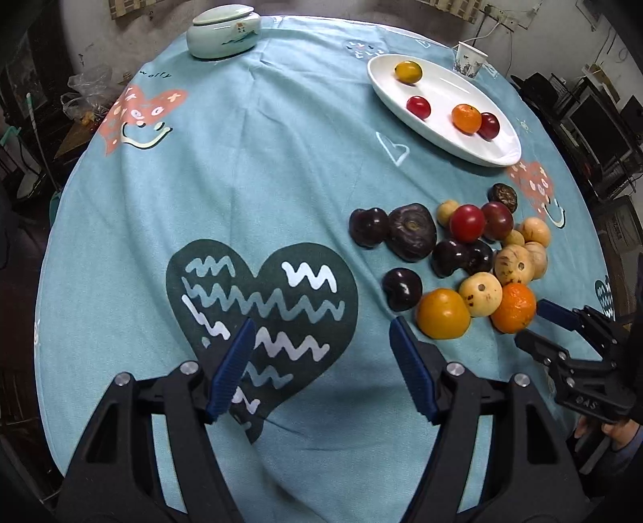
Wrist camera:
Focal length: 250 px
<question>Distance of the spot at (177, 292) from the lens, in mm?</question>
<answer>Roughly 146 mm from the viewpoint.</answer>
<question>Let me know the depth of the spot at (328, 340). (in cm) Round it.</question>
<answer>Approximately 16 cm.</answer>
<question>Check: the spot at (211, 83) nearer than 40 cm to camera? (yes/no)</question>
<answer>yes</answer>
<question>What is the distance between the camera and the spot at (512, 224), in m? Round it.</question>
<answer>0.19 m.</answer>
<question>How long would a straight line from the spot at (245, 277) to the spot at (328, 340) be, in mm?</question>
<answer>Looks like 73 mm.</answer>
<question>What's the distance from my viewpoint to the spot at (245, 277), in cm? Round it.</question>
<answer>Maybe 17 cm.</answer>
